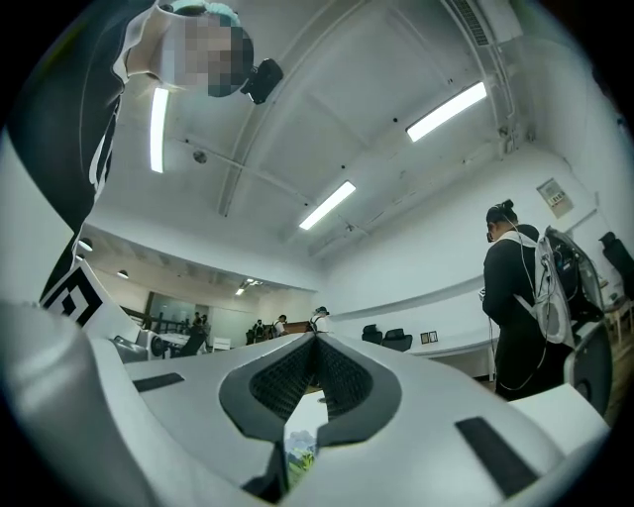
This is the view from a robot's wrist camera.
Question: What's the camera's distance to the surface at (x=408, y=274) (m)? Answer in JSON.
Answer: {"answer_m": 2.34}

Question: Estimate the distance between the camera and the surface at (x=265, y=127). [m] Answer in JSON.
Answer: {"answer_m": 1.57}

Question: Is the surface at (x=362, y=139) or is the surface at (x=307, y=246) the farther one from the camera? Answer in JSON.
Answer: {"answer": "surface at (x=307, y=246)"}

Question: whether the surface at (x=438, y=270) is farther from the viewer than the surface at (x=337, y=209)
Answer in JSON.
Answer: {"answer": false}

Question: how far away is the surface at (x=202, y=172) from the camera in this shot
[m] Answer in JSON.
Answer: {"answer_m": 2.16}

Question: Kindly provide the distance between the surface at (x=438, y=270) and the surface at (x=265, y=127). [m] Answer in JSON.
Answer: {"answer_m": 3.23}

